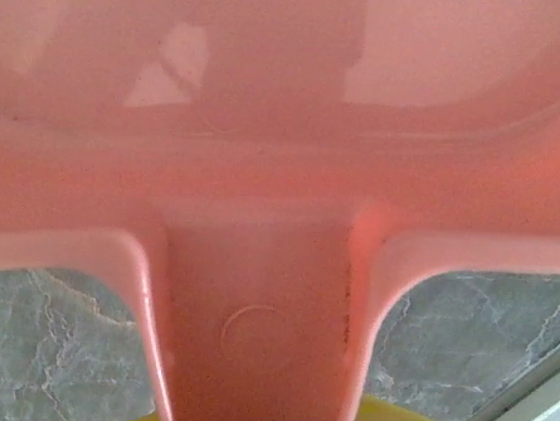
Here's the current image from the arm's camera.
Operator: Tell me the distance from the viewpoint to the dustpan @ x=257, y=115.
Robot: Close to 0.080 meters.
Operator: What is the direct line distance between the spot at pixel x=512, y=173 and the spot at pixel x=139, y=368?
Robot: 0.131 meters or so.
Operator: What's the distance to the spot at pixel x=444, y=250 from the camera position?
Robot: Maybe 0.053 meters.
